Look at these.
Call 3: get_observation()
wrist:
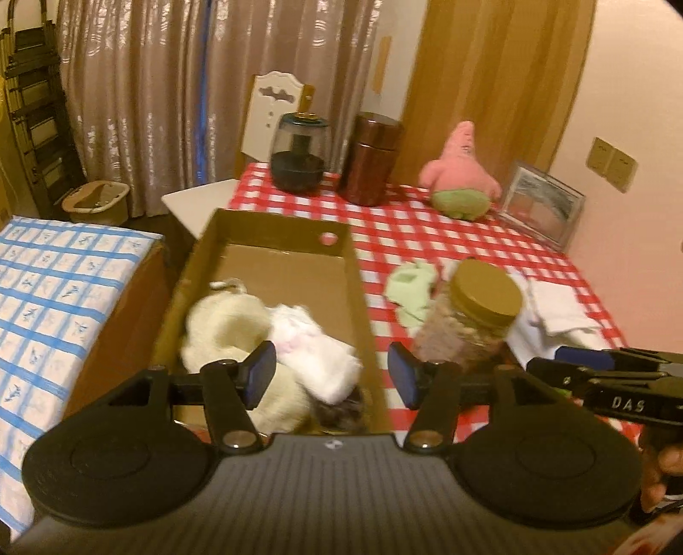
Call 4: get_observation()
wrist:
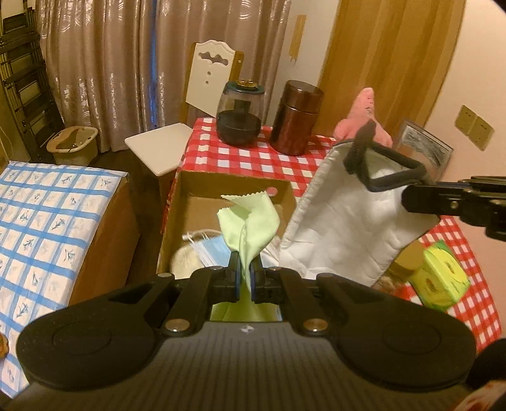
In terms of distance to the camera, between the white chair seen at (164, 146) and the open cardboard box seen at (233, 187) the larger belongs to the white chair.
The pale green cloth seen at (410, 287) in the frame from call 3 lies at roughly 50 centimeters from the camera.
